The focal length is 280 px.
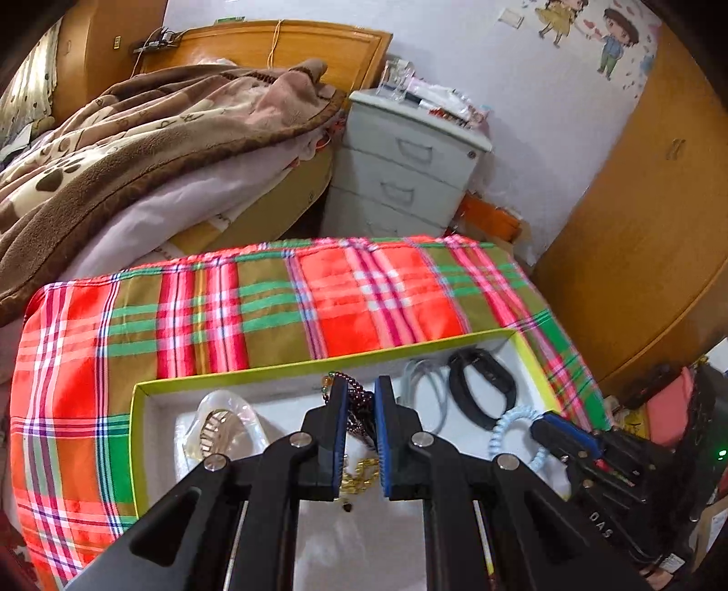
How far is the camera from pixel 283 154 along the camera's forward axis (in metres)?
0.493

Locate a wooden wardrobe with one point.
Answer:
(637,227)

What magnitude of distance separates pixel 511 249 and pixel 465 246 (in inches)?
33.46

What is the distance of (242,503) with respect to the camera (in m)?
0.063

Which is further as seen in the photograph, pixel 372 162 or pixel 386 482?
pixel 372 162

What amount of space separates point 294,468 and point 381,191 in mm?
812

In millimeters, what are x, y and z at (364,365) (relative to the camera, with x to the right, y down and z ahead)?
(3, 32, 168)

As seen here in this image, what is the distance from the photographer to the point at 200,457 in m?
0.098

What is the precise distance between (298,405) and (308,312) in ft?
0.220

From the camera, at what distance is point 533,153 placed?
0.883 m

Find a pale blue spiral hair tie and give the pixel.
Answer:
(514, 432)

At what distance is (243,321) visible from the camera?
0.592 ft

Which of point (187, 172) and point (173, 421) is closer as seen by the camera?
point (173, 421)

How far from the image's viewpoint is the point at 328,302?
8.17 inches

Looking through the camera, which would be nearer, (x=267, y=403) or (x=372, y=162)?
(x=267, y=403)

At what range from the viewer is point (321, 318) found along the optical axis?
0.198 metres

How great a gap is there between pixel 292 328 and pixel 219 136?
16.20 inches

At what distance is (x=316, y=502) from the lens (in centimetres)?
12.8

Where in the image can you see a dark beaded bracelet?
(360, 409)

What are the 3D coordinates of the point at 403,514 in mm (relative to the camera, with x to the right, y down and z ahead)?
(26, 120, 133)
